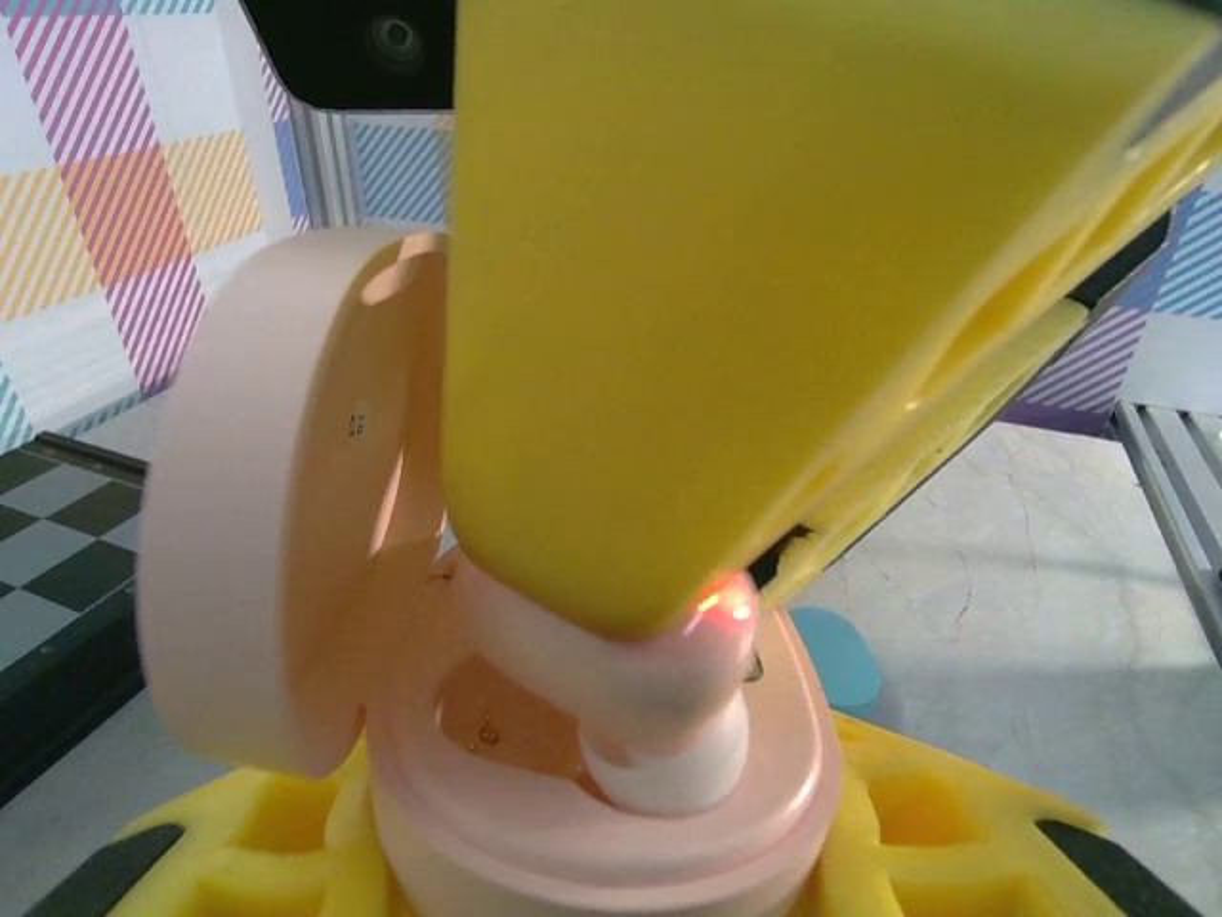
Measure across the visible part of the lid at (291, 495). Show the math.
Actual span ~ 3.4 cm
Opposite edges: (289, 772), (293, 237)
Span in the image = sqrt((293 - 289)**2 + (772 - 237)**2) = 535 px
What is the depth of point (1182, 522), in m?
0.462
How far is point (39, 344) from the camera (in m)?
0.526
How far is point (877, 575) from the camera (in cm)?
41.4
